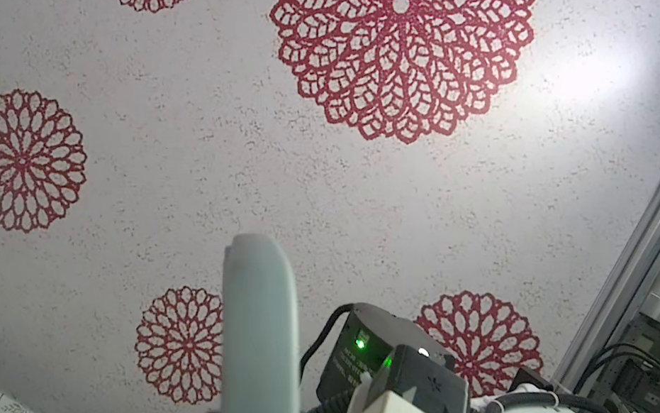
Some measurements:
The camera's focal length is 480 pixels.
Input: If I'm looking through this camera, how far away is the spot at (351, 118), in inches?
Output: 28.2in.
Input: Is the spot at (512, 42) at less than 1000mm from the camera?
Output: Yes.
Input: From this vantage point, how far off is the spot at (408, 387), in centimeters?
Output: 18.1cm.
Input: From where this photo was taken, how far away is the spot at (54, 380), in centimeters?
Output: 71.2cm.
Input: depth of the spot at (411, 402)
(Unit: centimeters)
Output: 17.7cm.
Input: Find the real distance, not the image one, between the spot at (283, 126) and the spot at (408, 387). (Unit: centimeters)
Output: 56.4cm.
